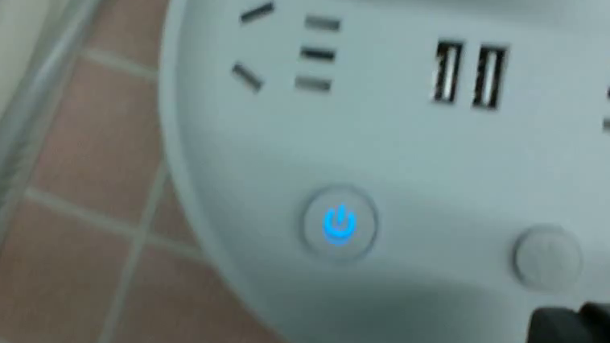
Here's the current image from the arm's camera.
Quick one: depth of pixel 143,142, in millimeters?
Approximately 189 mm
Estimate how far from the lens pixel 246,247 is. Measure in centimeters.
Approximately 15.6 cm
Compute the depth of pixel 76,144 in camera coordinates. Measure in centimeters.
Approximately 19.1 cm
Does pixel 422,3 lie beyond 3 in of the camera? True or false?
True
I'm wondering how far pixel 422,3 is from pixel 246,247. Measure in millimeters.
Approximately 63 mm
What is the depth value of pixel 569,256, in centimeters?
Approximately 14.6 cm
